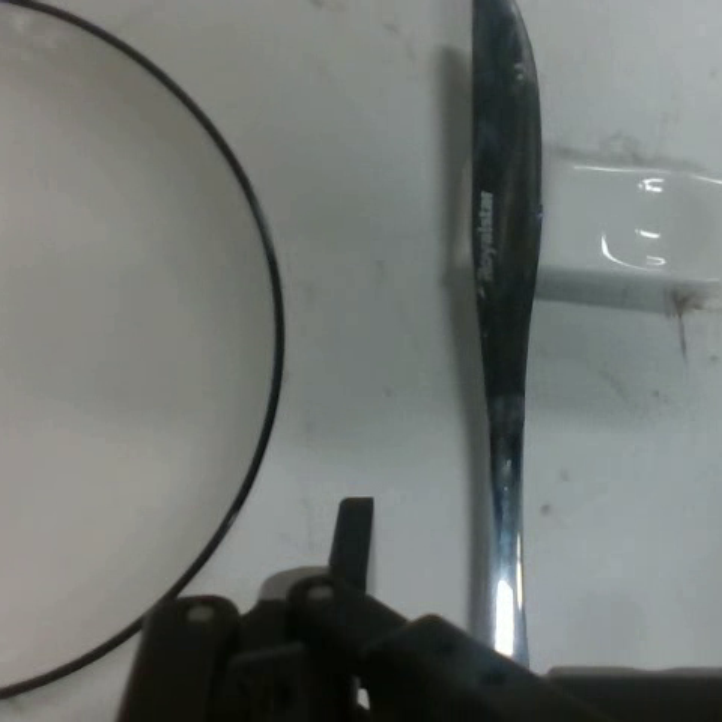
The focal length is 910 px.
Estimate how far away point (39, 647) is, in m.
0.26
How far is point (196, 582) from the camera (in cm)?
26.4
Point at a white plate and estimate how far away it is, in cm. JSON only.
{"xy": [109, 294], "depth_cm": 26.7}
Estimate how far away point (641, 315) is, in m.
0.27
